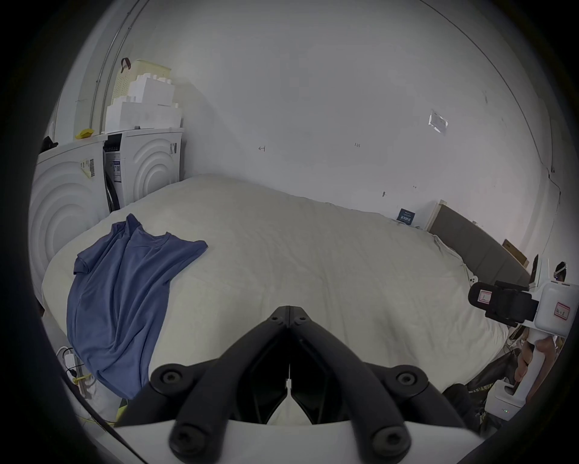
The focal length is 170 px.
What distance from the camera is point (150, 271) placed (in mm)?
313

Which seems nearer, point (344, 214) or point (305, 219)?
point (305, 219)

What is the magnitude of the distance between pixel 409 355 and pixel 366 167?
119.4 centimetres

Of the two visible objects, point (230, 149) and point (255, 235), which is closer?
point (255, 235)

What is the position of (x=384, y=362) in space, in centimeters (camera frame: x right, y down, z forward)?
(21.3, 29.2, 27.4)

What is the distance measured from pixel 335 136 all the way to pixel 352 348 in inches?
47.22

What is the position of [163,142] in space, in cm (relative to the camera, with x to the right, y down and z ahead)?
(-78.5, -56.3, 77.9)

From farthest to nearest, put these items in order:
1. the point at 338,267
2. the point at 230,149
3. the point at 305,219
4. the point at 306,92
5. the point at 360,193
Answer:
1. the point at 360,193
2. the point at 230,149
3. the point at 306,92
4. the point at 305,219
5. the point at 338,267

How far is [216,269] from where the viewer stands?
0.41m

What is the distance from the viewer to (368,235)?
0.84 m

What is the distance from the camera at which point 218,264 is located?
1.406ft

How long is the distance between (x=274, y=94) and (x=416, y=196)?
1.39 metres

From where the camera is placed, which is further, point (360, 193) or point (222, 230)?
point (360, 193)

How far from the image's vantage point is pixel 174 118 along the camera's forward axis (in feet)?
2.76

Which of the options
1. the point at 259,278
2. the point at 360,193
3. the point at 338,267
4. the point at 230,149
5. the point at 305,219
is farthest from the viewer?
the point at 360,193

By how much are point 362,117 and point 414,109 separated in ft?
1.60

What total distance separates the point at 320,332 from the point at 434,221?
1.71m

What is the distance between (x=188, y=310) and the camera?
11.53 inches

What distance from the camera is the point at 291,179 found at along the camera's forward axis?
1209 mm

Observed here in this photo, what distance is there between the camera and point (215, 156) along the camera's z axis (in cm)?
113.8

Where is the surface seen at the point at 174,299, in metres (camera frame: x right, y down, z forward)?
(-0.253, 0.146, 0.302)

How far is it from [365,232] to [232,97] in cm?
126.7

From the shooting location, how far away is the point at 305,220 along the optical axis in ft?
2.62
